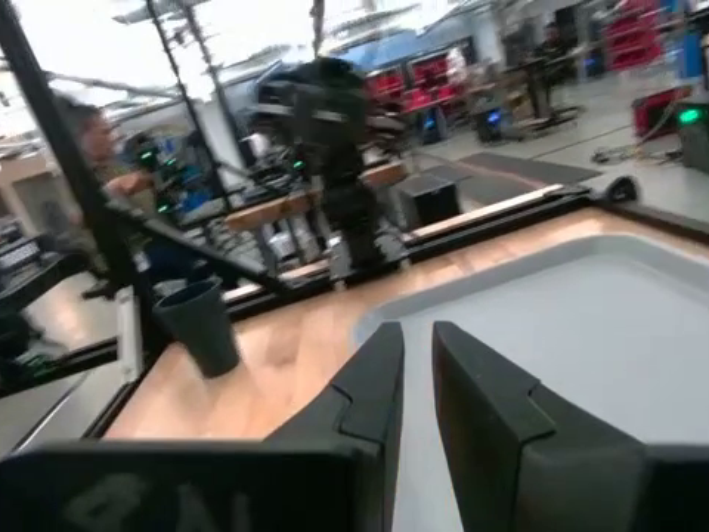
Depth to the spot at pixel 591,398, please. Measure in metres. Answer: around 0.341 m
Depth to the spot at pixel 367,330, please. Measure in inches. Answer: around 21.5 in
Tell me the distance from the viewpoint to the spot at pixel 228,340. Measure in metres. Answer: around 0.600 m
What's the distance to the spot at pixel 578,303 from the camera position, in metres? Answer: around 0.476 m
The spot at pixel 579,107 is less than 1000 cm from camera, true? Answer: yes
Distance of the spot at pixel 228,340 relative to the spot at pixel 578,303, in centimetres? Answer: around 40.7 cm
